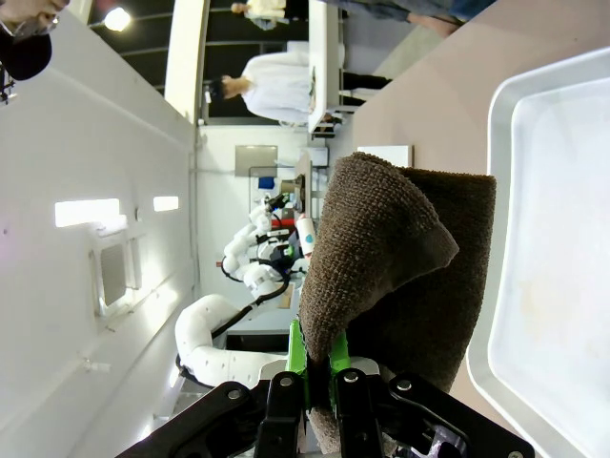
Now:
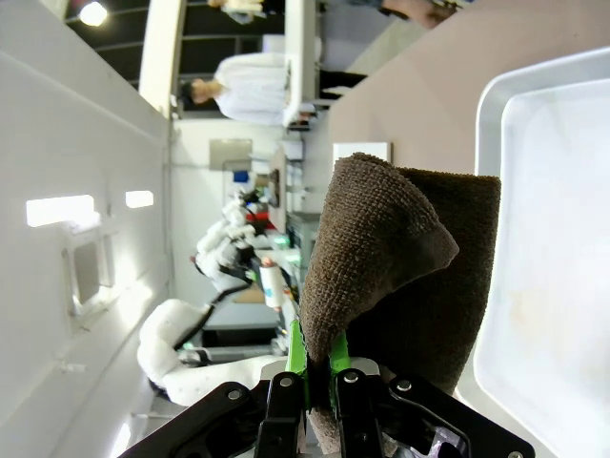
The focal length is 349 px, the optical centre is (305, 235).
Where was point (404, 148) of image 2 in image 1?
[425, 151]
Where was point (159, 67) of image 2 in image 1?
[184, 73]
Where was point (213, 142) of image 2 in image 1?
[238, 148]
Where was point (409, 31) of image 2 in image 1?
[429, 37]
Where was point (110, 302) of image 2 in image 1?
[135, 304]
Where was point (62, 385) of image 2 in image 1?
[85, 384]
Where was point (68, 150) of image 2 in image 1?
[95, 154]
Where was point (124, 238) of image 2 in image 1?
[151, 241]
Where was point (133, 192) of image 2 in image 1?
[161, 197]
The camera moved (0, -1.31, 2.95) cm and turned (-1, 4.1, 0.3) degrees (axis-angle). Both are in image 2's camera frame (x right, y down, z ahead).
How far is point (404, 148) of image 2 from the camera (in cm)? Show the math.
In image 1: (425, 151)
Lens distortion: too large to triangulate
Depth by eye ≈ 56.1 cm
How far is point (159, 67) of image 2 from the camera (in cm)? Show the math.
In image 1: (184, 73)
Lens distortion: too large to triangulate
Depth by eye ≈ 545.2 cm
